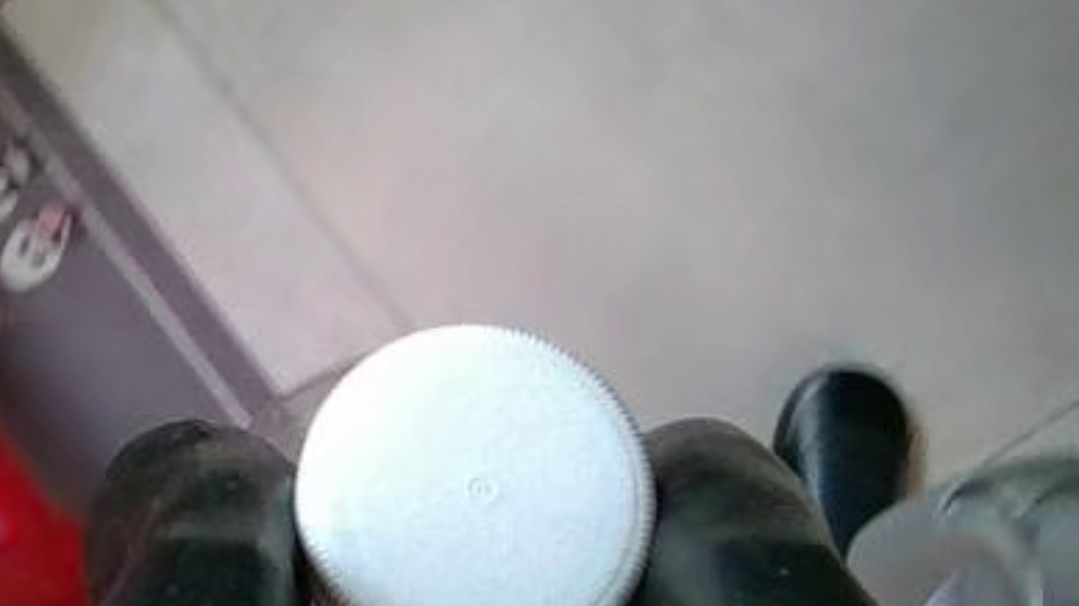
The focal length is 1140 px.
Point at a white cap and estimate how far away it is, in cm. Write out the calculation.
Pixel: (474, 473)
Opposite edges: (307, 552), (642, 461)
Span in pixels = sqrt((642 - 307)^2 + (552 - 461)^2) = 347 px
True span ≈ 2.6 cm
Depth = focal length * true span / span in pixels = 1140 * 2.6 / 347 = 8.5 cm
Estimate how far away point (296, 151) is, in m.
0.70
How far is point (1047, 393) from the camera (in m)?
0.60
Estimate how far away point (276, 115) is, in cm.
70.2
